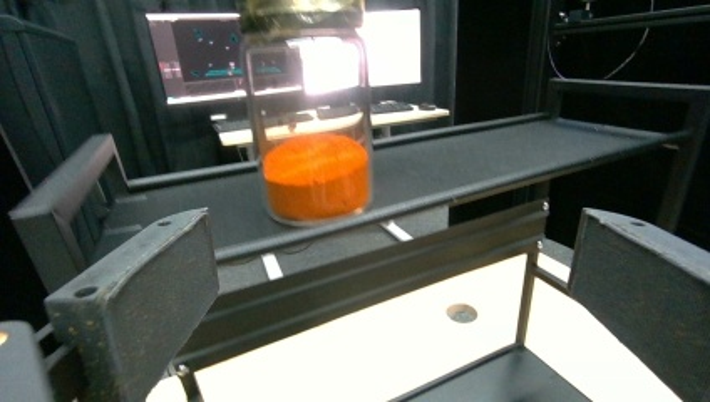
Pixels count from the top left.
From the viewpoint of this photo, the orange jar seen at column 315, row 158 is 15.5 centimetres away.
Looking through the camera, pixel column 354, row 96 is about 15.7 centimetres away.
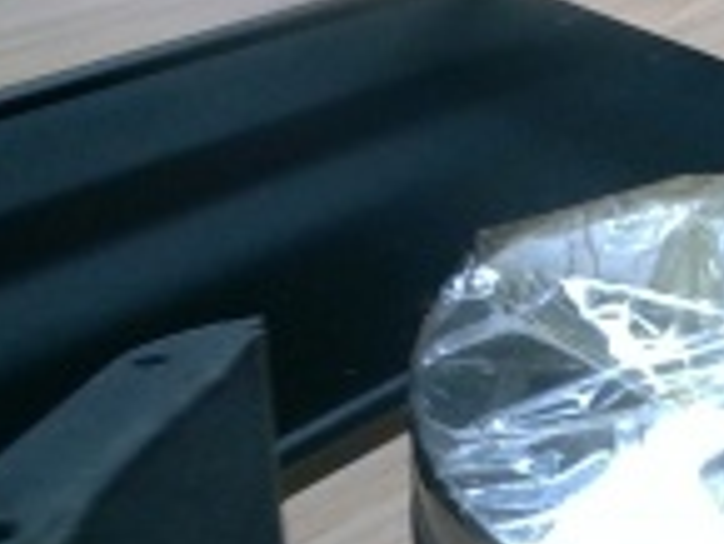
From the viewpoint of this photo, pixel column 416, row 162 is 38.7 centimetres away.
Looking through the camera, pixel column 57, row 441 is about 8.8 centimetres away.
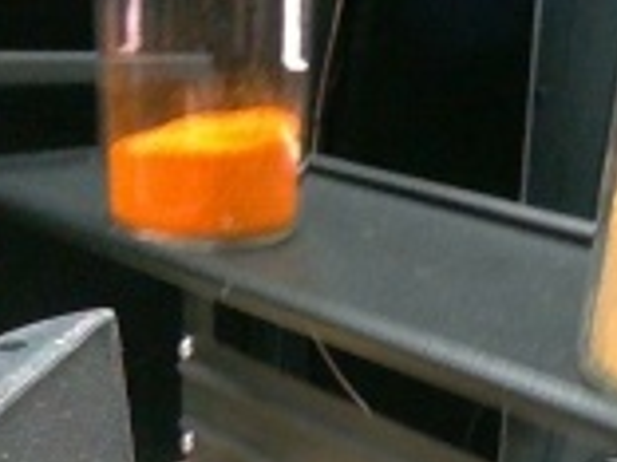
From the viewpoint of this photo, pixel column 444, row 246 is 22.7 centimetres away.
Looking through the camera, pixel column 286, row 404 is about 35.1 centimetres away.
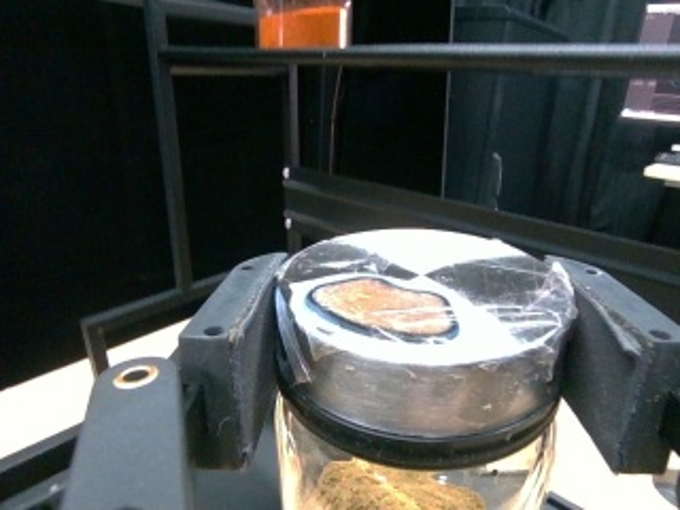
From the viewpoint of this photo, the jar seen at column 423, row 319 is 8.1 centimetres away.
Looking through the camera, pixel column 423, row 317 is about 8.1 centimetres away.
